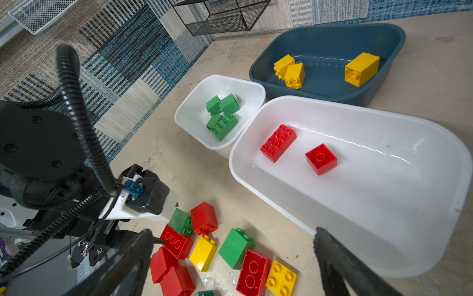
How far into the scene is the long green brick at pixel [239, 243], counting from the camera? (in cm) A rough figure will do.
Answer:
Somewhere near 24 cm.
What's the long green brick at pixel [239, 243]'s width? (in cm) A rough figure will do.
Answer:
3 cm, roughly.
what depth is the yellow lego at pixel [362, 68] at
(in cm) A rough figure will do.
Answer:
Maybe 28 cm.
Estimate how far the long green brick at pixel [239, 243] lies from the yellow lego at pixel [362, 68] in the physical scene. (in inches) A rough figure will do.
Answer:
The distance is about 13 in.
